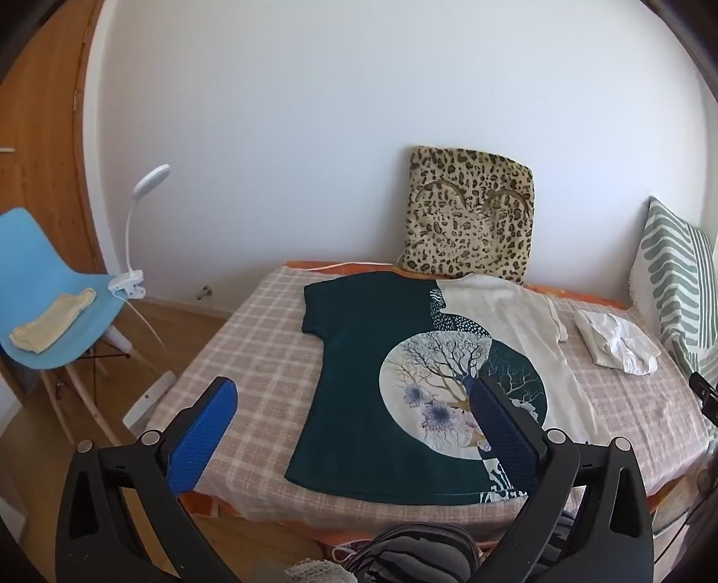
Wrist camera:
extra camera distance the surface at x=251, y=434 compared to the surface at x=513, y=411 ... 25.6 cm
distance from camera to the surface at x=236, y=154 ... 78.9 cm
depth reading for the surface at x=201, y=144 ... 78.8 cm
farther one between the surface at x=261, y=159 and the surface at x=450, y=146 ... the surface at x=261, y=159
